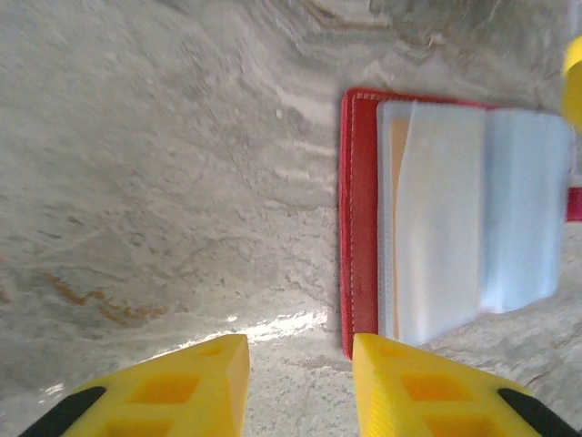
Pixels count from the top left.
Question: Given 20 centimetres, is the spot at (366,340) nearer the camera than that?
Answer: Yes.

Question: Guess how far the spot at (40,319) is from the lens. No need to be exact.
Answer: 9 centimetres.

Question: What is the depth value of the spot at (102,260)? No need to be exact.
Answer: 10 centimetres.

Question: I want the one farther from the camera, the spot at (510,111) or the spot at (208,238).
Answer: The spot at (510,111).

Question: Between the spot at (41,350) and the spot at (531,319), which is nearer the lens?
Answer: The spot at (41,350).

